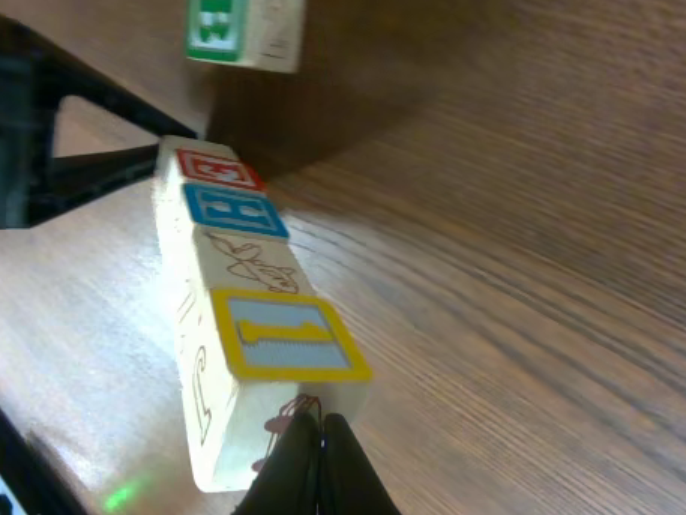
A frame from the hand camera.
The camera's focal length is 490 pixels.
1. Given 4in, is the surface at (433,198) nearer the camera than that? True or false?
False.
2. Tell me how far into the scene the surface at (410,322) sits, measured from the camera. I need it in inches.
7.2in.
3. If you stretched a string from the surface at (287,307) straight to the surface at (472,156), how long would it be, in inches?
3.3in.
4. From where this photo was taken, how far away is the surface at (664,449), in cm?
14.6cm.
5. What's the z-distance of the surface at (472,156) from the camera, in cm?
16.0cm.
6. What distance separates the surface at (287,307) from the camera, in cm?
11.5cm.
